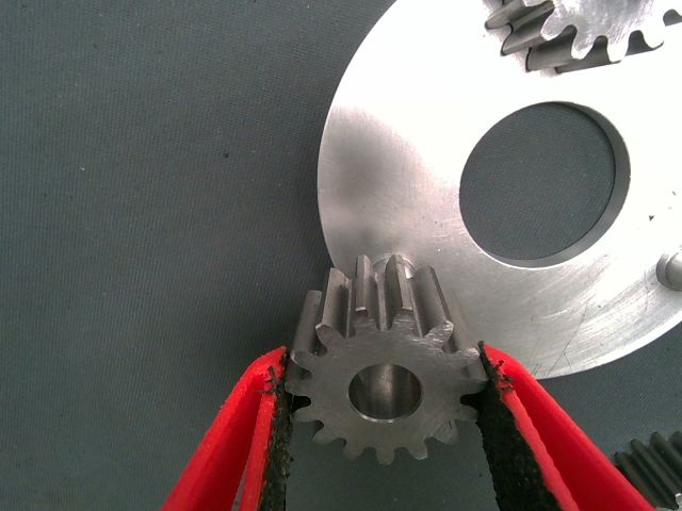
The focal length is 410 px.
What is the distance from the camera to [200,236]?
140mm

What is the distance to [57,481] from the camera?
7.04 inches

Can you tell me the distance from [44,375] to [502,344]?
175 mm

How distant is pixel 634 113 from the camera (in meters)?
0.115

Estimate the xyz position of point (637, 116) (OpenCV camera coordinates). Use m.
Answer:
(0.084, -0.042, 0.116)

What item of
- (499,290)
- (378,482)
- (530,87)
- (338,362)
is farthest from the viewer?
(378,482)

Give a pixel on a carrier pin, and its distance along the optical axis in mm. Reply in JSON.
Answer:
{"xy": [396, 261], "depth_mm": 100}

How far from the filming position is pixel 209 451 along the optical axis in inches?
2.59

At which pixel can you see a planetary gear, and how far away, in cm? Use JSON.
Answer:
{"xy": [382, 393], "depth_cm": 9.4}

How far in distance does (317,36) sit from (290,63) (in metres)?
0.011

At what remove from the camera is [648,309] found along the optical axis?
13.6 centimetres

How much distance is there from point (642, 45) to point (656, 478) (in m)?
0.151

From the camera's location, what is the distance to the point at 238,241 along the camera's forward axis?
14.0cm

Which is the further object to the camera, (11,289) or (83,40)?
(11,289)

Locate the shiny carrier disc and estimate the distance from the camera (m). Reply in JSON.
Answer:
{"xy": [417, 180], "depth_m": 0.124}

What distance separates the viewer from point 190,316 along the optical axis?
15.0cm

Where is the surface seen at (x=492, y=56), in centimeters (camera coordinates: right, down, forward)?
(4.1, -5.6, 11.1)

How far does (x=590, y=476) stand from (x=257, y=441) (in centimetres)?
5.3

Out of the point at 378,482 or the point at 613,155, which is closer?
the point at 613,155

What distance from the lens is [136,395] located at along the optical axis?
0.163 metres
